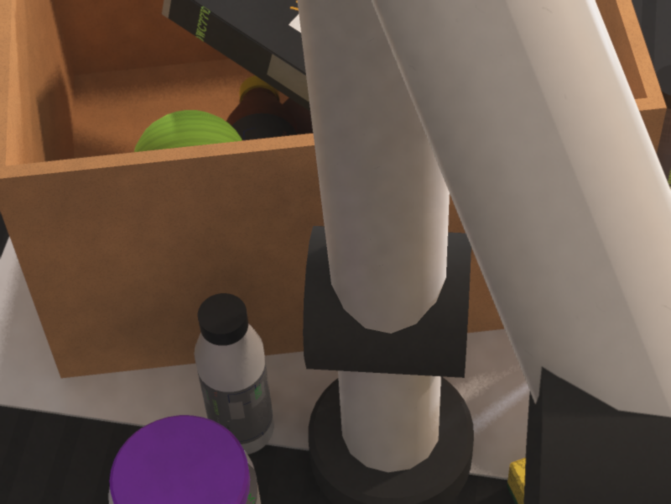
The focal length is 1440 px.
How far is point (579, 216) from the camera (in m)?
0.421
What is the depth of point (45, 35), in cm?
105.4
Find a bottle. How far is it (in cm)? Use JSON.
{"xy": [233, 371], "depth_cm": 89.0}
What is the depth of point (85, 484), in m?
0.965
